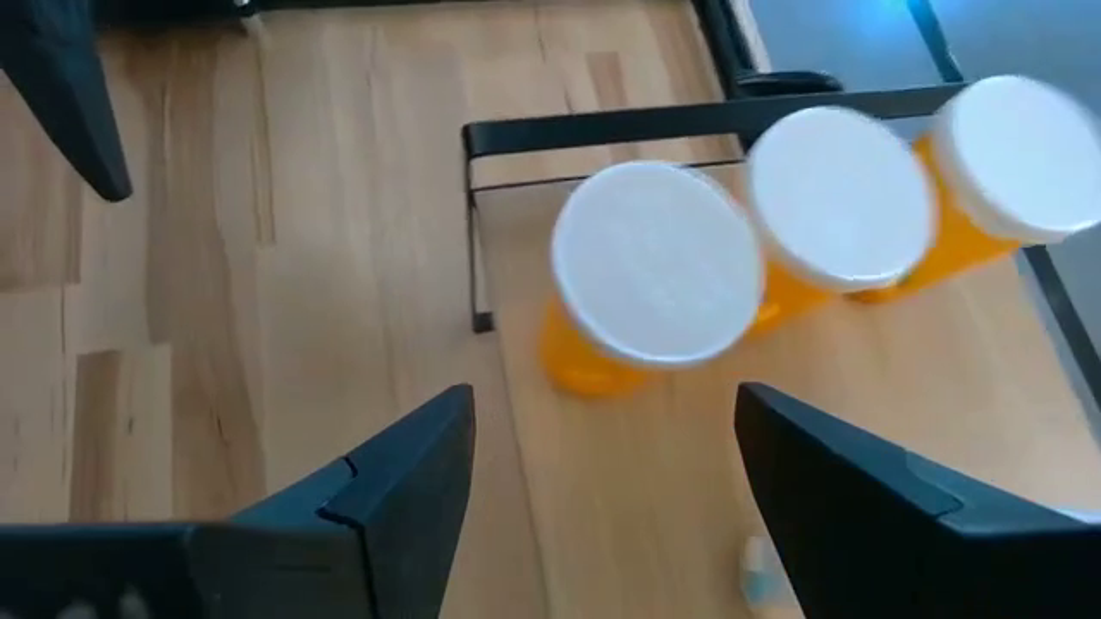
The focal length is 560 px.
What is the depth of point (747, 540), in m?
0.16
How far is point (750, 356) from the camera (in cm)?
18.1
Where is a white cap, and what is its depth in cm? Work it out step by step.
Position in the image: (656, 255)
Edge pixels: (623, 164), (690, 364)
Apparent size = sqrt((690 - 623)^2 + (364 - 164)^2) = 211 px
Actual size ≈ 4.5 cm
Distance = focal length * actual size / apparent size = 560 * 4.5 / 211 = 11.9 cm
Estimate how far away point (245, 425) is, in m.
0.29
